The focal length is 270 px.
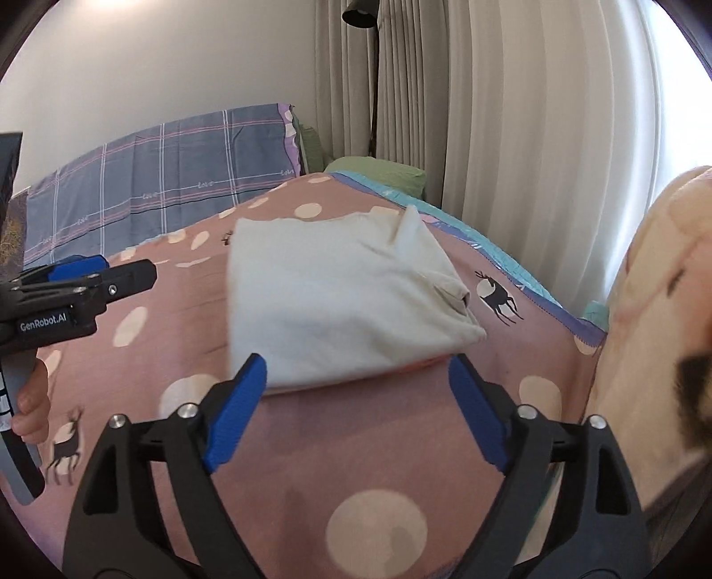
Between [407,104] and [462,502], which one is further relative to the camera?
[407,104]

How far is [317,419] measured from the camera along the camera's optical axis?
0.671 ft

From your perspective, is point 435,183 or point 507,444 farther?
point 435,183

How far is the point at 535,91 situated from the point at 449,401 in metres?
0.858

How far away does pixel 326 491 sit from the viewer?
155 mm

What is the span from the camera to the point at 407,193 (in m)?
0.806

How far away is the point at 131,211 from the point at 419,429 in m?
1.201

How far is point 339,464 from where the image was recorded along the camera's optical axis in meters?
0.174

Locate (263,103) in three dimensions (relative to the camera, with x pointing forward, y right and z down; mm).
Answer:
(1182, -496, -965)

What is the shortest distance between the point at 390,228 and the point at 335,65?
1.330m

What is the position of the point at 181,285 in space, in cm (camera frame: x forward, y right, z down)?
(35.7, -26.5, 0.2)

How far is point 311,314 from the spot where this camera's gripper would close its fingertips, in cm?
9.1

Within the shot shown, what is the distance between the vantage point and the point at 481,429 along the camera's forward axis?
7.5 cm

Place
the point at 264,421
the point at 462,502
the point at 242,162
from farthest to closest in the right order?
the point at 242,162
the point at 264,421
the point at 462,502

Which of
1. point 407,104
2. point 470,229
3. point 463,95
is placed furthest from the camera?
point 407,104

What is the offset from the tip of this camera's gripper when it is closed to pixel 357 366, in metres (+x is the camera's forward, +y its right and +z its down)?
(0.076, 0.000, 0.027)

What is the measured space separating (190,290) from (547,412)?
470 millimetres

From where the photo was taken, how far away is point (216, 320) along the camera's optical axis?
0.289 metres

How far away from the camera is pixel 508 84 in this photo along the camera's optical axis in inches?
22.91

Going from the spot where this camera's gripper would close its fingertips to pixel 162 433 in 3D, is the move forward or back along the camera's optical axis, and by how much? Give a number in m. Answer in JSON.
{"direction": "back", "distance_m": 0.069}

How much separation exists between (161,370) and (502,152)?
38.11 inches

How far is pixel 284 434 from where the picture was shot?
0.190 metres

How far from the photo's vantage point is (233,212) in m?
0.820

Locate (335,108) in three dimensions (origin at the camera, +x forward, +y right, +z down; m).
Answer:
(1.255, -0.109, -0.934)

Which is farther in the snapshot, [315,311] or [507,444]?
[315,311]

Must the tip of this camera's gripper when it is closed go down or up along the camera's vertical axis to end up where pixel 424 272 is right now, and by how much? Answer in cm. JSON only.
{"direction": "up", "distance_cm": 4.8}

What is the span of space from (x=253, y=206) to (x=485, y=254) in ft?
2.026
